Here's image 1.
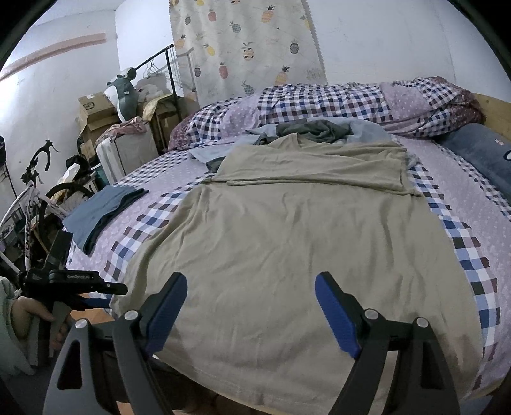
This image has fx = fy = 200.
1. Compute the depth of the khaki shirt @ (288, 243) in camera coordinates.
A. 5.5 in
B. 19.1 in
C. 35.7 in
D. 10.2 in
D
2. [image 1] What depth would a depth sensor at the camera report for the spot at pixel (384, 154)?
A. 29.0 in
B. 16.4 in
B
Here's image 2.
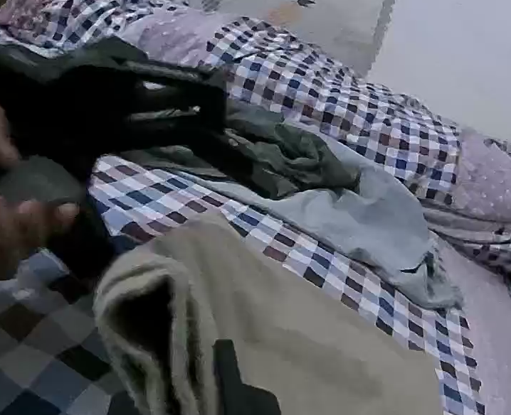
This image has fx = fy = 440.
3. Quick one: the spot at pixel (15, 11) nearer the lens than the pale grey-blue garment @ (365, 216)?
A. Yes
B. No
B
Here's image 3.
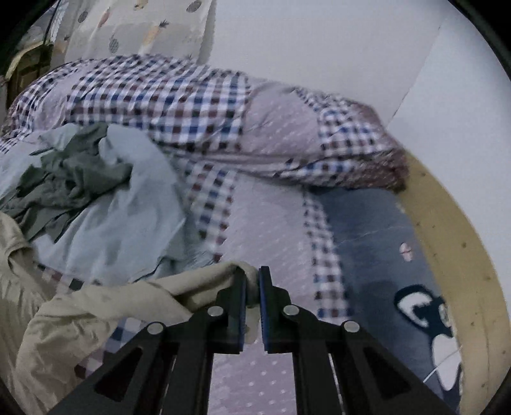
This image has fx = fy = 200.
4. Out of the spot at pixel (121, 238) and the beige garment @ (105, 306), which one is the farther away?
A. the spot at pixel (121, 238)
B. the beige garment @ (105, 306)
A
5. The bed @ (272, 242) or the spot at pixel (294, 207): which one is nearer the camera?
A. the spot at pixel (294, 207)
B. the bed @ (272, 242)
B
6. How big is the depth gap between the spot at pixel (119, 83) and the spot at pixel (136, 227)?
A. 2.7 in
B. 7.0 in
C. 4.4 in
A
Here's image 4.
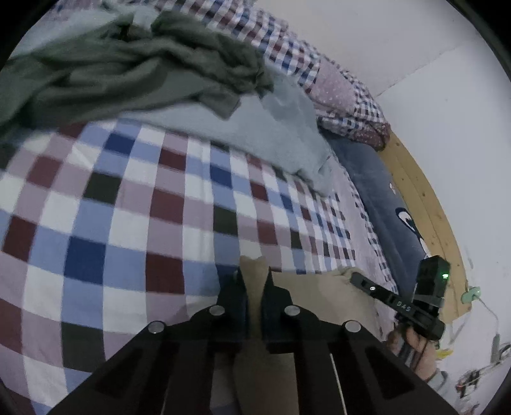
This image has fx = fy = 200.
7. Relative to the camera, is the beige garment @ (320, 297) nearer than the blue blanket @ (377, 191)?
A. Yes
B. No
A
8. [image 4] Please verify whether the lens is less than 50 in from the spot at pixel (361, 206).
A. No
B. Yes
B
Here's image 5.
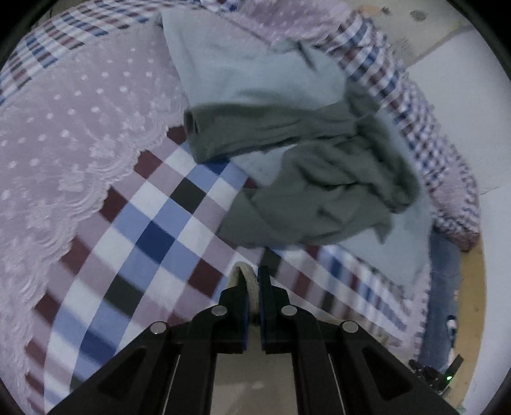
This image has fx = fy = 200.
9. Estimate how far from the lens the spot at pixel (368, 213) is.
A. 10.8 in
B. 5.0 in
A
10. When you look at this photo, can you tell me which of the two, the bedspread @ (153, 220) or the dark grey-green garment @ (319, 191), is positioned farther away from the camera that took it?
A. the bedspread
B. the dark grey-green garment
B
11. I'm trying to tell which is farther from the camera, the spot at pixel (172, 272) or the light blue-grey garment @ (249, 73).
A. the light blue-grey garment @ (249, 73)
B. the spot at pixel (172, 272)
A
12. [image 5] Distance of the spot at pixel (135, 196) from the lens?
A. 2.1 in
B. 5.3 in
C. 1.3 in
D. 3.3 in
B
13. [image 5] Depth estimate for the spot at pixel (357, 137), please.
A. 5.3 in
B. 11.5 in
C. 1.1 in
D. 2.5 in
B
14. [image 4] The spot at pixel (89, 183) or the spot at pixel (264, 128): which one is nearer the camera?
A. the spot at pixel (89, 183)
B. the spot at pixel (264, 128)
A
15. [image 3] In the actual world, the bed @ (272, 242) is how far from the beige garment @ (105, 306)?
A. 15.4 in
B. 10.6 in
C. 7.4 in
A
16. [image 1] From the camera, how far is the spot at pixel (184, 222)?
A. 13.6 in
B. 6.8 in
A
